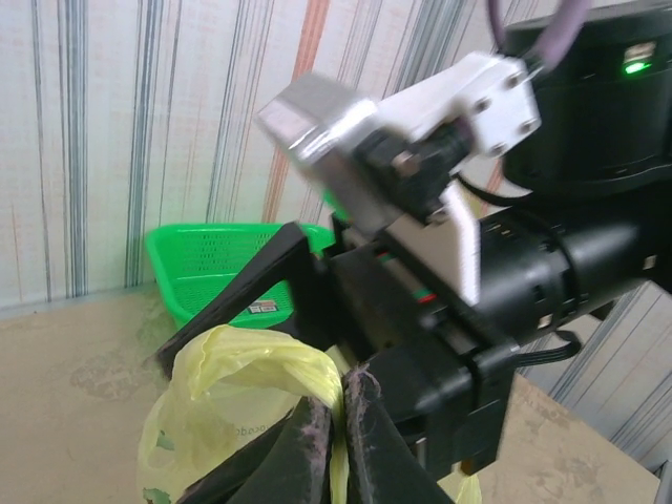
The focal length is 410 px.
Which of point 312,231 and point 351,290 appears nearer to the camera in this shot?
point 351,290

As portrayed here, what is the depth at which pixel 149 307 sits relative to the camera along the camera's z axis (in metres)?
0.646

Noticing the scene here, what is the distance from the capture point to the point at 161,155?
62.9 cm

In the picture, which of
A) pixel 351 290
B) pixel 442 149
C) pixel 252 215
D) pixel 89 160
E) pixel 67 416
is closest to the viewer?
pixel 442 149

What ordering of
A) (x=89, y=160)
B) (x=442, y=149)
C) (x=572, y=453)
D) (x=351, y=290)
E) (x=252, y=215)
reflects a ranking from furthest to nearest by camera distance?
(x=252, y=215)
(x=572, y=453)
(x=89, y=160)
(x=351, y=290)
(x=442, y=149)

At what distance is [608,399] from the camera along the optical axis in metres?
0.719

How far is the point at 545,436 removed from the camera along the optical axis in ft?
2.100

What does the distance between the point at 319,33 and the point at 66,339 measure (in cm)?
61.9

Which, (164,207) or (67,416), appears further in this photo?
(164,207)

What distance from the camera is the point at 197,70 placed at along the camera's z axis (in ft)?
1.973

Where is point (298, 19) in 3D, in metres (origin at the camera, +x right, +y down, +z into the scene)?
(-0.054, -0.376, 0.664)

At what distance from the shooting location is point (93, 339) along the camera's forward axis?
55.9 cm

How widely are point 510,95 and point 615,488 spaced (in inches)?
28.52

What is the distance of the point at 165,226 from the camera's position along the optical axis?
681mm

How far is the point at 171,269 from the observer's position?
0.698 metres

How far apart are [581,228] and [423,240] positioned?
0.231 ft

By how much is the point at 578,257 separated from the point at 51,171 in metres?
0.614

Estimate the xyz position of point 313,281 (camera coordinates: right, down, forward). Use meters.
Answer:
(-0.008, 0.014, 0.174)

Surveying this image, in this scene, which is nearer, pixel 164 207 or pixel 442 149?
pixel 442 149

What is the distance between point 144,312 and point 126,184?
198 mm

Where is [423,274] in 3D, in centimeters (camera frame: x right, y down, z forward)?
(3.1, 0.8, 13.7)

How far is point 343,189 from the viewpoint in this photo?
106 millimetres

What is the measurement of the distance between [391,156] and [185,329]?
0.113 meters
